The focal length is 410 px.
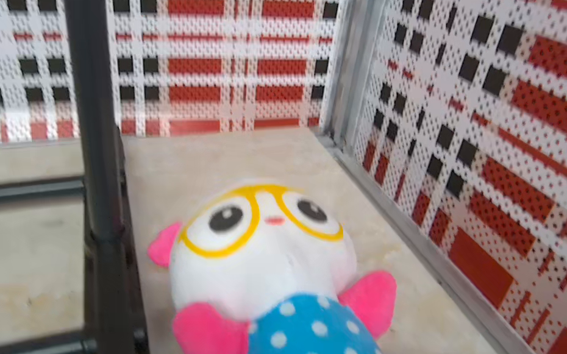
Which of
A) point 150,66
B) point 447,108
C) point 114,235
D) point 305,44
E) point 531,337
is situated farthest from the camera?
point 305,44

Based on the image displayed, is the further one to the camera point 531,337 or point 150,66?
point 150,66

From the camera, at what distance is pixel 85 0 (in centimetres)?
20.1

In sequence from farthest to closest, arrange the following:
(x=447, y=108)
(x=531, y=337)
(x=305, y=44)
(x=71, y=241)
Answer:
(x=305, y=44)
(x=447, y=108)
(x=531, y=337)
(x=71, y=241)

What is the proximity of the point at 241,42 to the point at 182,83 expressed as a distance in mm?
90

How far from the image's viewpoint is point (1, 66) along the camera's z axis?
1.418 feet

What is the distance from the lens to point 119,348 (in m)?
0.218

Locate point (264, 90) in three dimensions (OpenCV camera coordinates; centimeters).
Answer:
(-2.9, -11.0, 55.1)

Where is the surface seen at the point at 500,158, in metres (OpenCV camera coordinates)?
(0.188, -0.016, 0.390)

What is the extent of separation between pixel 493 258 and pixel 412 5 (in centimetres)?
25.9

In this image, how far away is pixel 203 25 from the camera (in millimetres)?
488

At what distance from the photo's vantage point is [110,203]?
26.7 cm

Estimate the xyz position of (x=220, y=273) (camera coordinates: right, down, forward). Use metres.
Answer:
(-0.037, 0.051, 0.233)

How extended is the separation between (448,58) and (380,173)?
0.553ft

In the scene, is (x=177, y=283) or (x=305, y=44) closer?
(x=177, y=283)

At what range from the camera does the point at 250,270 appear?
9.19 inches

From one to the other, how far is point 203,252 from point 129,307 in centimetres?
5.6

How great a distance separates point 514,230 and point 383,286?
0.621 ft

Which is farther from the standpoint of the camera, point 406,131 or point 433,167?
point 406,131

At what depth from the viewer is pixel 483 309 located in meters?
0.404

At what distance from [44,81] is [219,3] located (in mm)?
229

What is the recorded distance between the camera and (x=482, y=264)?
0.422 meters

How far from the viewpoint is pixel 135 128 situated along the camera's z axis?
20.51 inches
